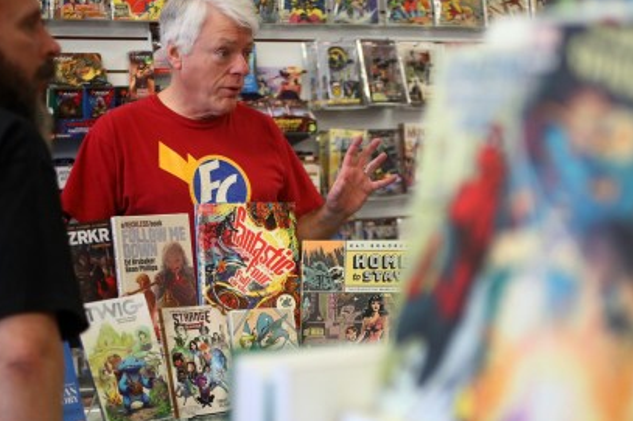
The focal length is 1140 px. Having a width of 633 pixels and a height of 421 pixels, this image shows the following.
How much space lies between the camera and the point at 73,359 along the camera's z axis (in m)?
2.31

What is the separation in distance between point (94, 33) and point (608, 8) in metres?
3.67

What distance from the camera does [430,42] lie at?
470cm

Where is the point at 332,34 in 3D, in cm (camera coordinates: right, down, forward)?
(6, -70, 461)

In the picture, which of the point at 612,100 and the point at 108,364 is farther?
the point at 108,364

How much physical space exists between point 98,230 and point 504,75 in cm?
174

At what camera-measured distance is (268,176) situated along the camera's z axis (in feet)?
11.0

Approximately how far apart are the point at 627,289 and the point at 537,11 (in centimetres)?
443

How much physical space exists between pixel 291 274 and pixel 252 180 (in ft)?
2.55

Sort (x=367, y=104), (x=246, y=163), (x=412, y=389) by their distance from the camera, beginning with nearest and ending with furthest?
(x=412, y=389)
(x=246, y=163)
(x=367, y=104)

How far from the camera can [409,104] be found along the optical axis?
4672 mm

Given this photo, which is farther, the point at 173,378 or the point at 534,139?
the point at 173,378

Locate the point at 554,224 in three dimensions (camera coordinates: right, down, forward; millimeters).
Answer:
(161, 9, 769)

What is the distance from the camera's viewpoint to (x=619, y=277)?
0.71 metres

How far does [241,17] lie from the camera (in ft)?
11.1

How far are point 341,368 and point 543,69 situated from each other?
1.04ft

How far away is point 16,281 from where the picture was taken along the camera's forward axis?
1551 mm

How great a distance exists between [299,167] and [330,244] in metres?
0.98

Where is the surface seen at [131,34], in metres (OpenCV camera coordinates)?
(-0.68, -0.65, 4.30)

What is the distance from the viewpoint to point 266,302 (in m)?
2.54

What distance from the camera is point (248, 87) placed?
14.4 feet

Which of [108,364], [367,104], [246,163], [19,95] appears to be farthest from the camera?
[367,104]

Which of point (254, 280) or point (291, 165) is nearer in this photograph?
point (254, 280)
